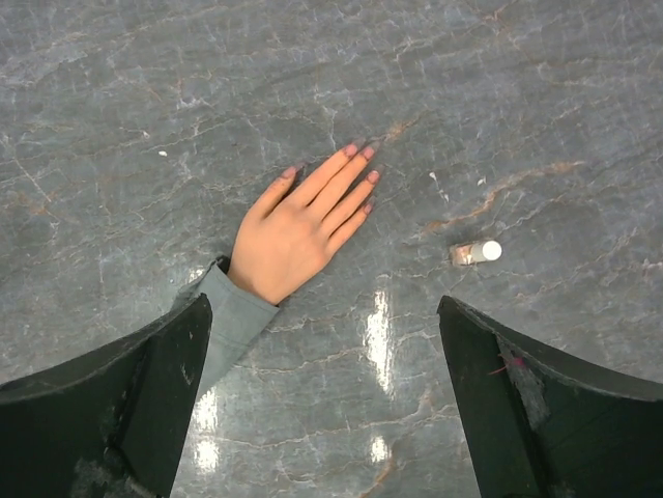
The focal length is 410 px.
### Gripper's leading side when heading for the white cap near (491, 249), camera view: left or right?
Right

### For the white cap near (491, 249) to stay on its side of the gripper but get farther away, must it move right or left in the camera's view?
Right

